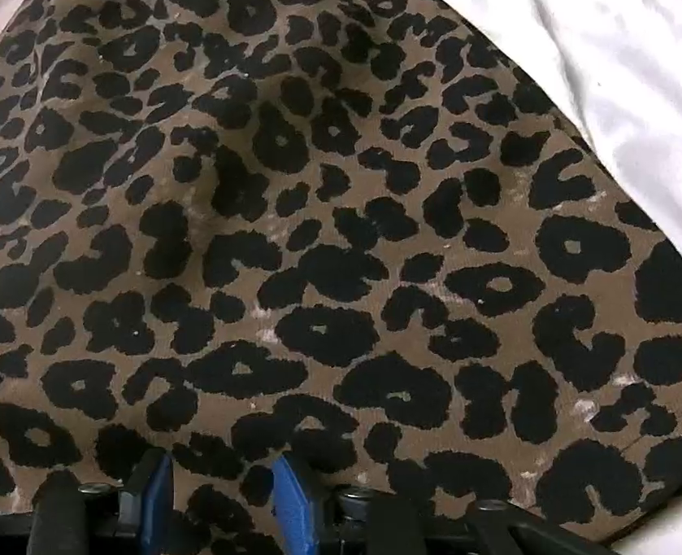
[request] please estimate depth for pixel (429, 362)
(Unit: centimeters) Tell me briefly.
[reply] From where the picture was taken, pixel (429, 362) is about 16.5 centimetres away.
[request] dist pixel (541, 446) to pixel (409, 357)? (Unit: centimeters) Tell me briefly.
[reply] distance from pixel (541, 446) to pixel (409, 357) is roughly 4.4 centimetres
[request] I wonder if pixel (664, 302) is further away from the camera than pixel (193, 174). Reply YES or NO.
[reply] NO
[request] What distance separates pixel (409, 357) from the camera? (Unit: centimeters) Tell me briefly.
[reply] The range from the camera to pixel (409, 357) is 16.7 centimetres.
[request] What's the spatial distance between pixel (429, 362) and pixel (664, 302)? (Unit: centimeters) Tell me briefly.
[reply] The distance separating pixel (429, 362) and pixel (664, 302) is roughly 7.3 centimetres.
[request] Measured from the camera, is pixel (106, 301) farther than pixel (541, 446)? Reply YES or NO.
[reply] YES
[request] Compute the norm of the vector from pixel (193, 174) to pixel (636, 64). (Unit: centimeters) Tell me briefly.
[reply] The segment joining pixel (193, 174) and pixel (636, 64) has a length of 20.6 centimetres.
